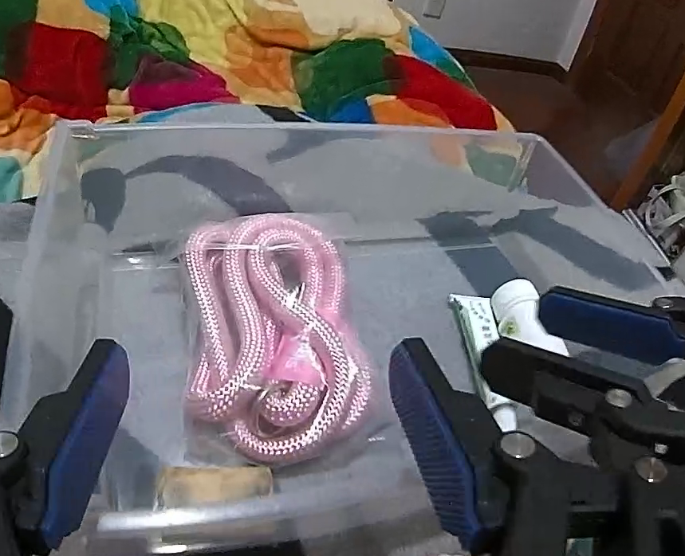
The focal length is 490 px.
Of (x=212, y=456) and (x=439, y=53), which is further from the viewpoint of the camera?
(x=439, y=53)

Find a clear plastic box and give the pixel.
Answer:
(70, 219)

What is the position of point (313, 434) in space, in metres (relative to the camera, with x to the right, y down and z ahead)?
(-0.009, 0.056, 0.168)

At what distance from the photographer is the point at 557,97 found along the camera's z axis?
2.06m

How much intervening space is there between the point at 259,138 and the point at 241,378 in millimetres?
101

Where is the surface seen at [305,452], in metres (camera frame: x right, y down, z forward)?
(-0.012, 0.062, 0.167)

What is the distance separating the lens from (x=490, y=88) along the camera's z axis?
1.90 meters

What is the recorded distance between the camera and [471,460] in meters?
0.08

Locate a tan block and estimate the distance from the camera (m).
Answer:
(214, 486), 0.152 m

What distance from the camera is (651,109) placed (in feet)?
5.56

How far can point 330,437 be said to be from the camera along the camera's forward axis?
0.17 meters

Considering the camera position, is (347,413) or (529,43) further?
(529,43)

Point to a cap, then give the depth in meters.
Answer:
(515, 294), 0.234 meters

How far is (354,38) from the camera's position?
67.8cm

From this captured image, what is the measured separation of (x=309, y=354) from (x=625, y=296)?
0.512 ft

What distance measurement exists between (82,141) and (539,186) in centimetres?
23.7

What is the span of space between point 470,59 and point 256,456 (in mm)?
2177

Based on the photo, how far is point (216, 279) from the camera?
0.657ft

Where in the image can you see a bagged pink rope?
(277,338)

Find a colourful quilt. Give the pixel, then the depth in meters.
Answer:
(142, 28), 0.570 meters

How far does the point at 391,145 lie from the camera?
8.95 inches

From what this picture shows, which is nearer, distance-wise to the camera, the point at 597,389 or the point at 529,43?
the point at 597,389
